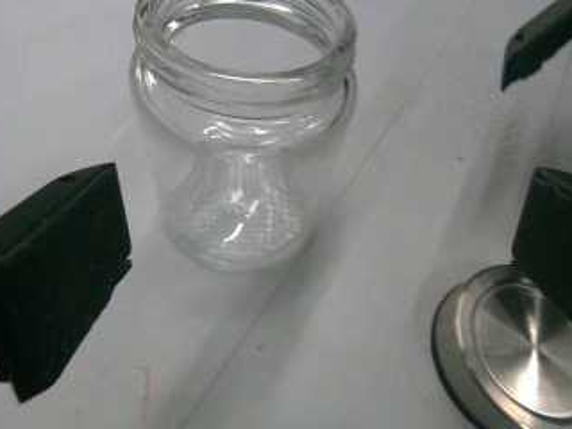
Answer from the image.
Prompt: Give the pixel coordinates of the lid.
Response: (x=535, y=358)

